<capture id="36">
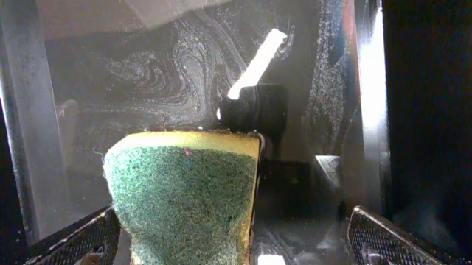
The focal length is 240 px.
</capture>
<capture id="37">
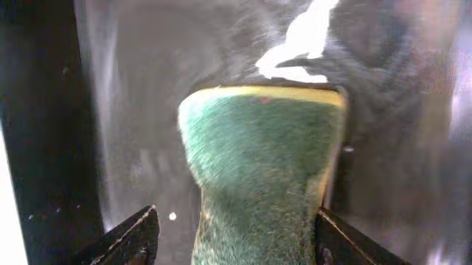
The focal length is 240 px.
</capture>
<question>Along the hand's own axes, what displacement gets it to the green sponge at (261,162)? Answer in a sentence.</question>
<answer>Shift 1.1 centimetres to the right, 2.3 centimetres up and 0.5 centimetres forward.</answer>
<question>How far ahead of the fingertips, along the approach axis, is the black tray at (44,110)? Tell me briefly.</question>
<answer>Approximately 2.7 centimetres.</answer>
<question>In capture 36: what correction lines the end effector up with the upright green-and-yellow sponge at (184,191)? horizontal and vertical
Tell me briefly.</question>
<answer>I'd say 1.7 centimetres to the left and 1.8 centimetres up.</answer>
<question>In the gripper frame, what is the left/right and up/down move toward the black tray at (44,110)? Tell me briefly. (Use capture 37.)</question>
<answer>Translate 8.4 centimetres to the left and 3.6 centimetres up.</answer>
